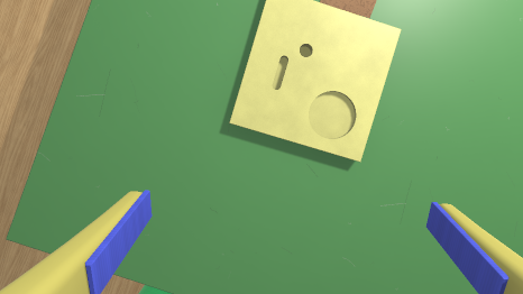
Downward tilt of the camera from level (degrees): 84
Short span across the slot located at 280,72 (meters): 0.01
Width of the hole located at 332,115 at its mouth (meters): 0.05
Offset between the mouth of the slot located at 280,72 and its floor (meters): 0.01
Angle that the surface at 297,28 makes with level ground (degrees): 0
